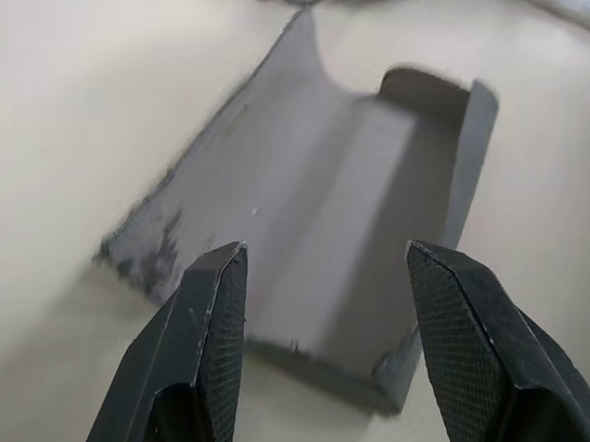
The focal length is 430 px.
- If you measured from the camera, would the case at (321,230) or pixel (341,414) be closer?
- Pixel (341,414), by the look of it.
- For this image, determine the depth of pixel (485,333). Answer in inches.
- It's 2.6 inches away.
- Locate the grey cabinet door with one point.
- I can't answer that: there isn't a grey cabinet door in the photo.
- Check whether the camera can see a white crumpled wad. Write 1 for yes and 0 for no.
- 0
- Tell me which of pixel (512,342) and pixel (414,112) is more distant from the lens.
- That's pixel (414,112).
